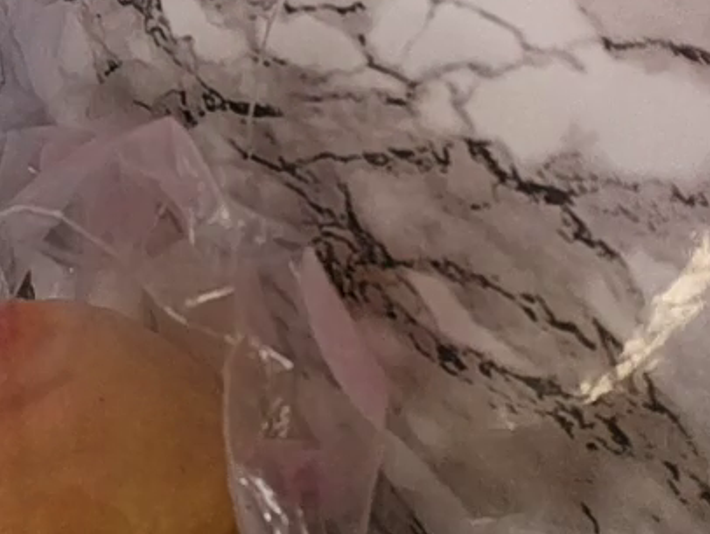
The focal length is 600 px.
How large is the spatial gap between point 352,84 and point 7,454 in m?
0.07

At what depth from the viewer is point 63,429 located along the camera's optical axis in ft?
0.22

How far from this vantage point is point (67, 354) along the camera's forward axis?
2.86 inches

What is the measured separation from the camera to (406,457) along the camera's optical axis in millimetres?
90

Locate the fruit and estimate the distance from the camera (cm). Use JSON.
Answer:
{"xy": [39, 499], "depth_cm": 6.2}

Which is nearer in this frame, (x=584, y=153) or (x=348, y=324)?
(x=584, y=153)

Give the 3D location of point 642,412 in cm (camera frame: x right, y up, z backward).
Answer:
(3.5, -1.8, -6.6)

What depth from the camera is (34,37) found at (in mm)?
159

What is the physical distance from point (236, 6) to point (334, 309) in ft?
0.19

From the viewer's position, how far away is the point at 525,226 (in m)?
0.07

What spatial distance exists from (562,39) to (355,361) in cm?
5.2

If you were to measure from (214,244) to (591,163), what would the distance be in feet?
0.20

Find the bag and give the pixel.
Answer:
[301,499]

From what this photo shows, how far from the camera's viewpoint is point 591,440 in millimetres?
71

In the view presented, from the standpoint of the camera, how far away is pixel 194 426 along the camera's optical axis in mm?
77

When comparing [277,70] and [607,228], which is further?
[277,70]

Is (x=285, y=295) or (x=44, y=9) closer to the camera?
(x=285, y=295)

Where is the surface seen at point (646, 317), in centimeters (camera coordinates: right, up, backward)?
(3.4, -0.6, -6.5)

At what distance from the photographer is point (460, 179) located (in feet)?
0.26
